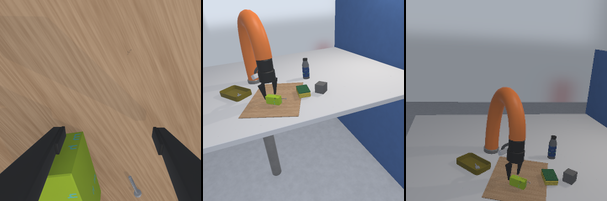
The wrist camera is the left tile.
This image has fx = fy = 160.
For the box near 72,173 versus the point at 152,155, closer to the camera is the box near 72,173.
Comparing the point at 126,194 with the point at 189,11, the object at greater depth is the point at 126,194.
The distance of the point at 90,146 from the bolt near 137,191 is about 6.5 cm.
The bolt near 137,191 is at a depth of 14.8 cm.
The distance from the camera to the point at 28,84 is 11.3 cm.
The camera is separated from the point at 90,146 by 13.4 cm.
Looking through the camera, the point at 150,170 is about 14.2 cm away.
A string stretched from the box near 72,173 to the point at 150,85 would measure 7.3 cm.
